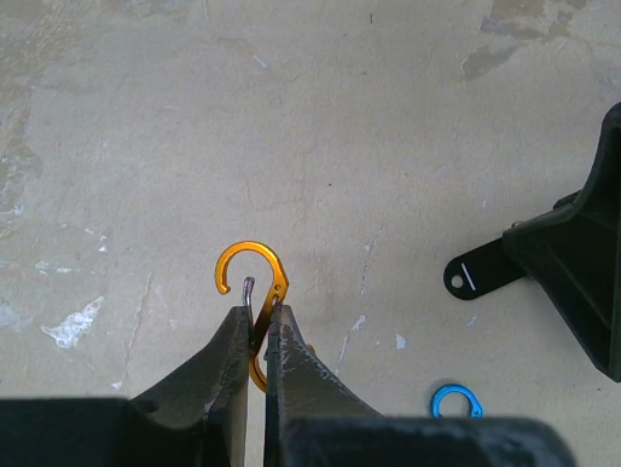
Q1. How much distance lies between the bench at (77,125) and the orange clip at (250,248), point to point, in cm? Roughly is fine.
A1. ~14 cm.

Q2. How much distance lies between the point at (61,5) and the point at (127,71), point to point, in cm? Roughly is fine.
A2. ~5 cm.

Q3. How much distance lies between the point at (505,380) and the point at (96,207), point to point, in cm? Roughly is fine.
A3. ~22 cm.

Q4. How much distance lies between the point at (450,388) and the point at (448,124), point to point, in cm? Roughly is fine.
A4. ~13 cm.

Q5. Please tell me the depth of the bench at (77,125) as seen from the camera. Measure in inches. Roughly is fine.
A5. ~9 in.

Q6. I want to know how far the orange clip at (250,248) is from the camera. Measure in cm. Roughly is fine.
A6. ~15 cm.

